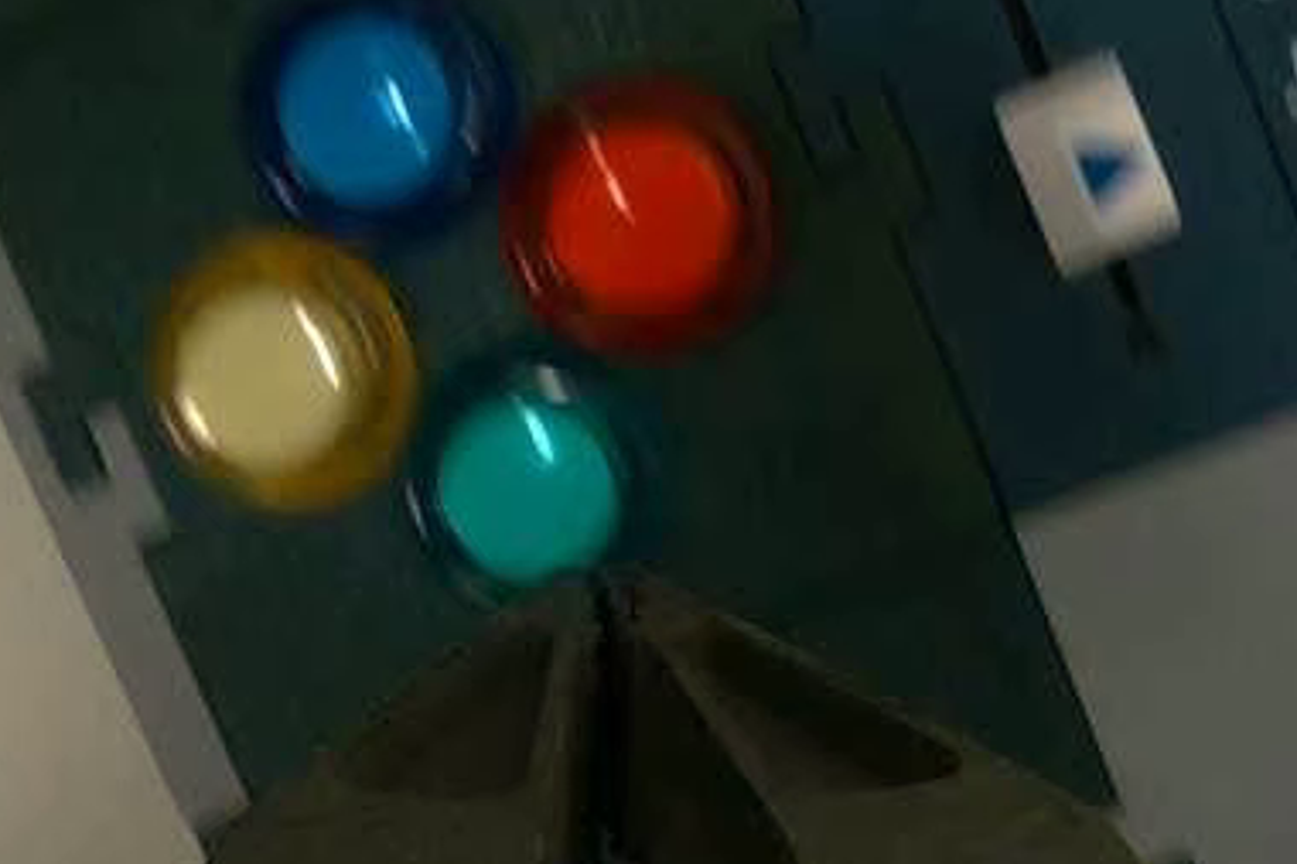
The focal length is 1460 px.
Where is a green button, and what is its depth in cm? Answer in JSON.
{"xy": [530, 490], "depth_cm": 16.8}
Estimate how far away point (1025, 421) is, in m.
0.17
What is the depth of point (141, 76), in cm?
17.6
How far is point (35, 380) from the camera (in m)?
0.18
